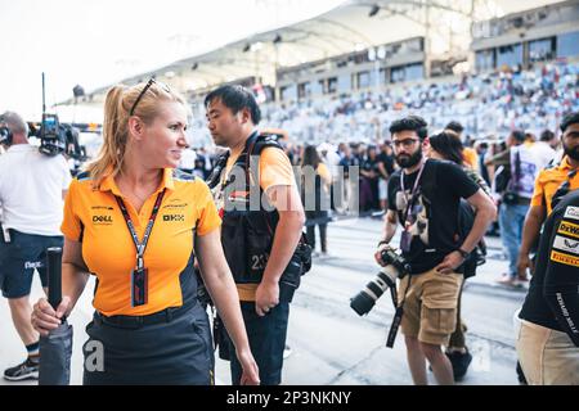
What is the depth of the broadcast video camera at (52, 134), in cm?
314.1
